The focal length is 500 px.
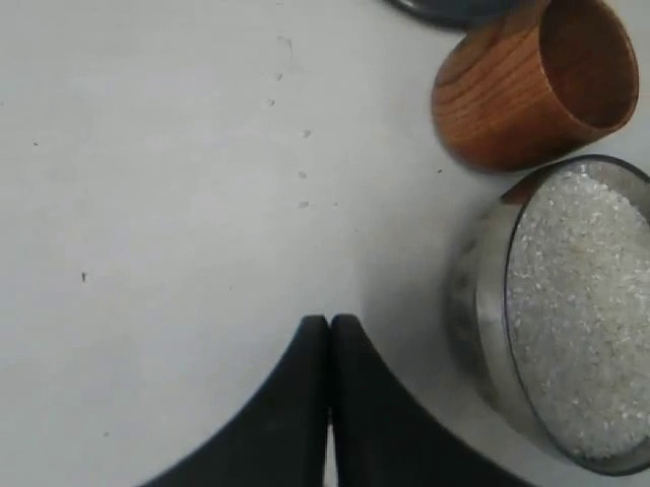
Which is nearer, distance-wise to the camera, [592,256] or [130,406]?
[130,406]

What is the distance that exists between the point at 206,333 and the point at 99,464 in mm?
59

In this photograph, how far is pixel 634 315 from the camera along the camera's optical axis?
24.8cm

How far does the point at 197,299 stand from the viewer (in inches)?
8.20

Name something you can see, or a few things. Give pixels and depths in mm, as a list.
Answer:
- cup (505, 100): 220 mm
- bowl (472, 305): 211 mm

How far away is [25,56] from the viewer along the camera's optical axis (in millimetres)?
193

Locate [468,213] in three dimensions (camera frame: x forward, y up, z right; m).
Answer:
(0.280, 0.004, 0.081)

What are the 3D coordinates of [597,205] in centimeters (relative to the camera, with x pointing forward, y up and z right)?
(25.4, 0.8, 13.8)

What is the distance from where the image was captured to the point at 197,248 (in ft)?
0.693

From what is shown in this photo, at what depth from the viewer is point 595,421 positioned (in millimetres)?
222

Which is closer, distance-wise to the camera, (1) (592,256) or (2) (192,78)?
(2) (192,78)

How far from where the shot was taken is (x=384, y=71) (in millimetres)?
268

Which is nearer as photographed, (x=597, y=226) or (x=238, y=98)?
(x=238, y=98)

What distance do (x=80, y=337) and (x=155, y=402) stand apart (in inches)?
1.49

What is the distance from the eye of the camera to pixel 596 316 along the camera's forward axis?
24.3 cm

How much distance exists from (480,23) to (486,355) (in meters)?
0.193

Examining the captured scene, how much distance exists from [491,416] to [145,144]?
219 mm

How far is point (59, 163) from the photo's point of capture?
0.193 meters
